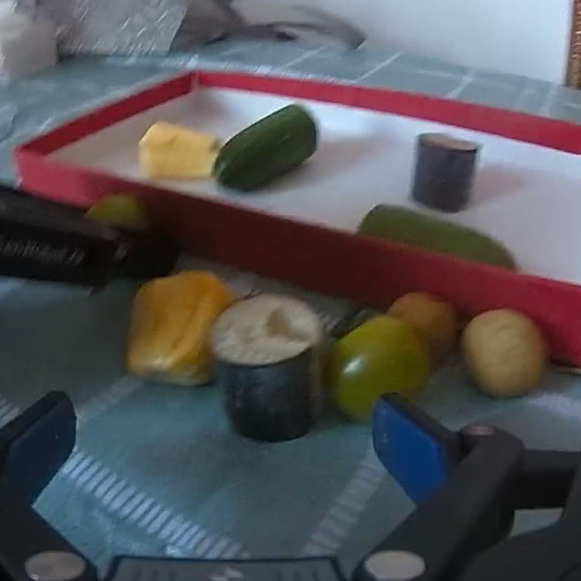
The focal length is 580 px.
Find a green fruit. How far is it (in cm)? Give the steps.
Location: (378, 358)
Edge pixels: (328, 388), (422, 344)
Apparent size = √((422 − 328)² + (388 − 344)²) = 104 px
Physical size ≈ 3.2 cm
Distance from the camera = focal length × physical size ÷ apparent size = 580 × 3.2 ÷ 104 = 17.8 cm
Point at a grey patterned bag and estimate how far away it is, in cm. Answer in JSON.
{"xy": [110, 4], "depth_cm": 64.3}
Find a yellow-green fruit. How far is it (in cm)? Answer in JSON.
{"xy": [503, 344], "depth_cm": 17.5}
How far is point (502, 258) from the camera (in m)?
0.21
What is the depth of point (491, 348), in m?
0.18
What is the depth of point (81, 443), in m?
0.18
